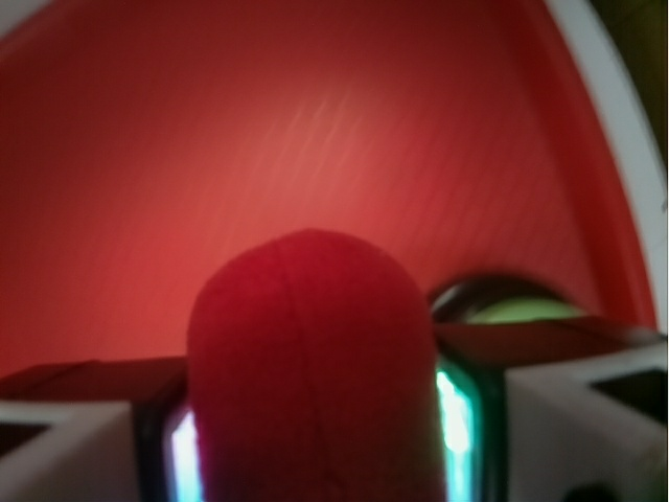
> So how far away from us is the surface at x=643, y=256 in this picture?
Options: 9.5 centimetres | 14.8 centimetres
14.8 centimetres
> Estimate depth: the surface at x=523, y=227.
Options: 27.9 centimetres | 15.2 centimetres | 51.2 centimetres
15.2 centimetres
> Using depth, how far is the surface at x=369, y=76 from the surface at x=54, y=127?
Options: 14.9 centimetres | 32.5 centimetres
14.9 centimetres
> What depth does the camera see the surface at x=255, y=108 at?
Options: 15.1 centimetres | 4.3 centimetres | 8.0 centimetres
15.1 centimetres
